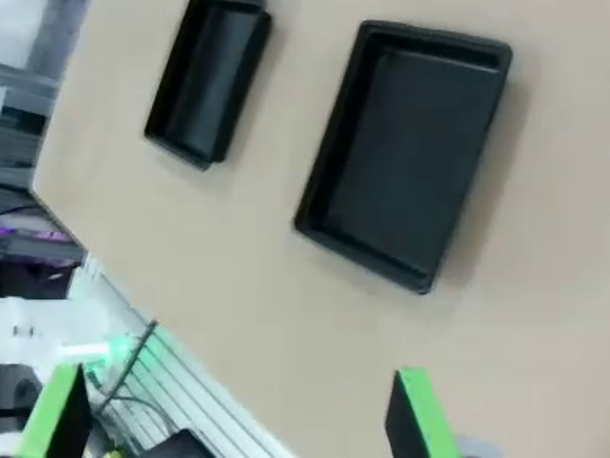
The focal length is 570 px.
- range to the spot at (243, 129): 571 mm
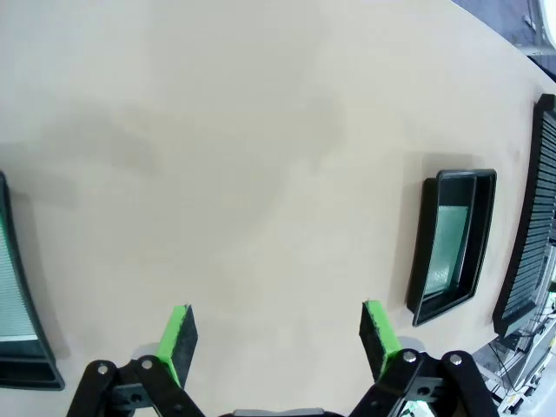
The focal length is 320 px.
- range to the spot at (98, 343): 230 mm
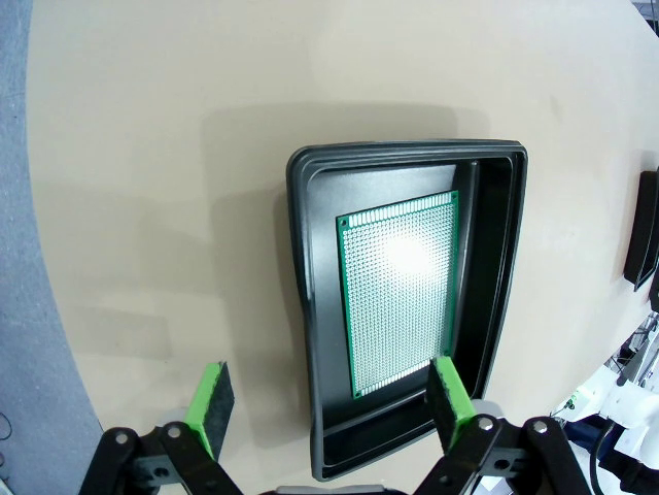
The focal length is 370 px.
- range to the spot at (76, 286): 131 mm
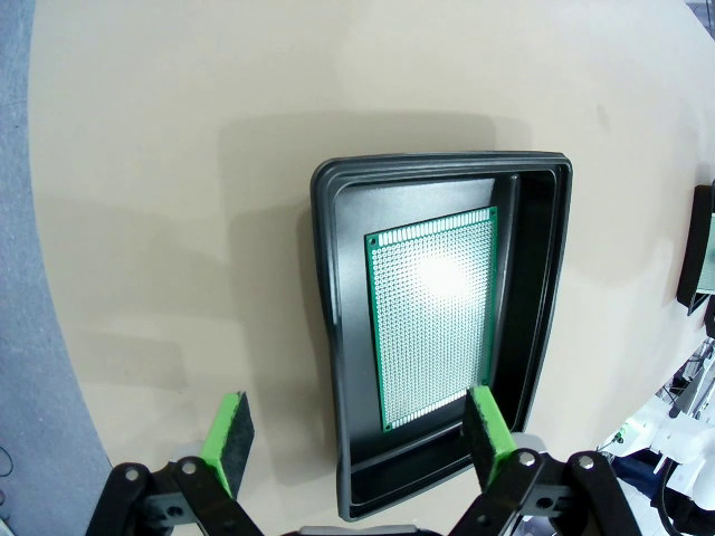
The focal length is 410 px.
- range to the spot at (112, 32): 105 mm
